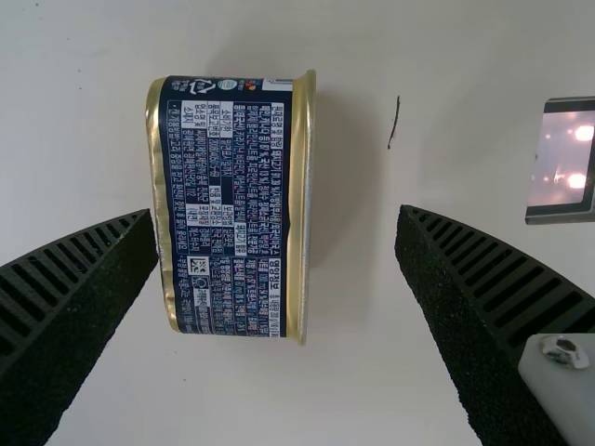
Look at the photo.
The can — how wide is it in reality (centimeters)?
That'd be about 4.9 cm.
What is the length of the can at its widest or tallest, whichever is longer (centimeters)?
I'd say 8.7 cm.
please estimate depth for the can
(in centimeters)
10.8 cm or so.
